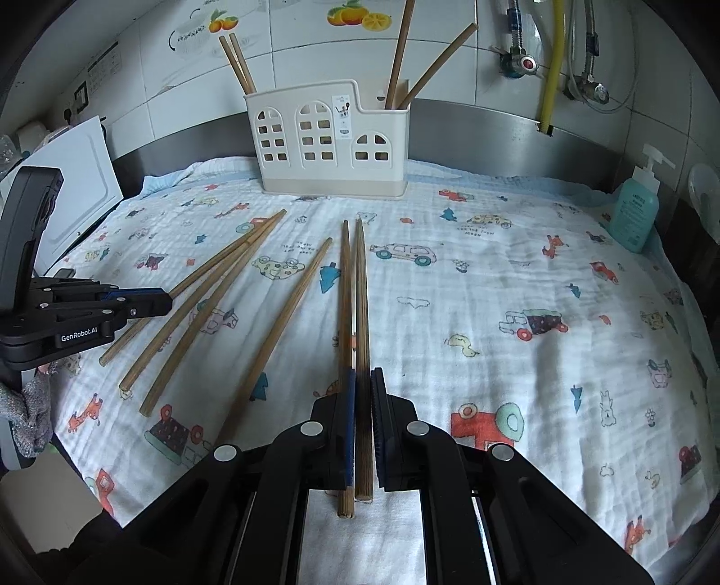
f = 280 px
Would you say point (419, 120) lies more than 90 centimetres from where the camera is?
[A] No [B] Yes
[A]

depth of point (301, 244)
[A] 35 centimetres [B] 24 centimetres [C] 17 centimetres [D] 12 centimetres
[B]

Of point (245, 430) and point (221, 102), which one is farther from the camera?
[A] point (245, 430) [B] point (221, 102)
[B]

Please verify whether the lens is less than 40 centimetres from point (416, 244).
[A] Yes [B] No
[A]

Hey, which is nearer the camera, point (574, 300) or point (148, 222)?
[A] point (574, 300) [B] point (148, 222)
[A]

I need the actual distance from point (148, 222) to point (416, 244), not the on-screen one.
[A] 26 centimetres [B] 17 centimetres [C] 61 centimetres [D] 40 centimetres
[D]

